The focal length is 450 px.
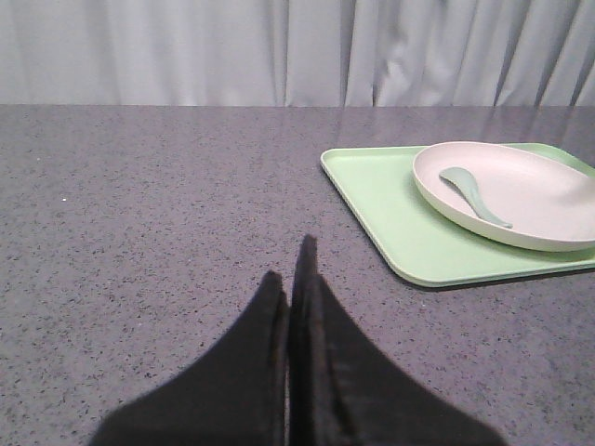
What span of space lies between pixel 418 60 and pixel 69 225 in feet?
2.041

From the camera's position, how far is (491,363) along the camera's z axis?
13.07 inches

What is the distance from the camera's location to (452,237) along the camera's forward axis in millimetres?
462

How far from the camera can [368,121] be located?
74.6 centimetres

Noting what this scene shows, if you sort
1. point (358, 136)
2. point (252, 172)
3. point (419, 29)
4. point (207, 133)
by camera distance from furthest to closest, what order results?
point (419, 29) > point (358, 136) > point (207, 133) > point (252, 172)

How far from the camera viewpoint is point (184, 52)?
0.693 metres

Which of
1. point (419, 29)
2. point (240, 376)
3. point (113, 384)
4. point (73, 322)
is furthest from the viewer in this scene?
point (419, 29)

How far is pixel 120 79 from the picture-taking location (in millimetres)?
691

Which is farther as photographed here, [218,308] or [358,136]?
[358,136]

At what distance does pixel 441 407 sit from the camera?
66 millimetres

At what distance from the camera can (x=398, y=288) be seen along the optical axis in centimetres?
39.2

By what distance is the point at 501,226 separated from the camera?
18.89 inches

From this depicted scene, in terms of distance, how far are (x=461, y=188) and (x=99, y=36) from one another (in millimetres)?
534

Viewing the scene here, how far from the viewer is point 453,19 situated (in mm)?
773

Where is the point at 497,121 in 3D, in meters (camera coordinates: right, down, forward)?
(0.350, -0.142, 0.805)

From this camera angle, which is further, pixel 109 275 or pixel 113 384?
pixel 109 275

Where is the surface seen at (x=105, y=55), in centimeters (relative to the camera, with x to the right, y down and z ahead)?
(-28.0, -21.4, 66.7)

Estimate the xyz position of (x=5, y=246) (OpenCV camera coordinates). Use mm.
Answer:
(-252, 38, 394)

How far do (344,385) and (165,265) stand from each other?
34.5 cm

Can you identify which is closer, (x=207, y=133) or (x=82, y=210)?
(x=82, y=210)

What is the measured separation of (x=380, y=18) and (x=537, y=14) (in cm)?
29.5

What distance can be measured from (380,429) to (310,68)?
0.732 m

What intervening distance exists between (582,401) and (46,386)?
0.350 meters
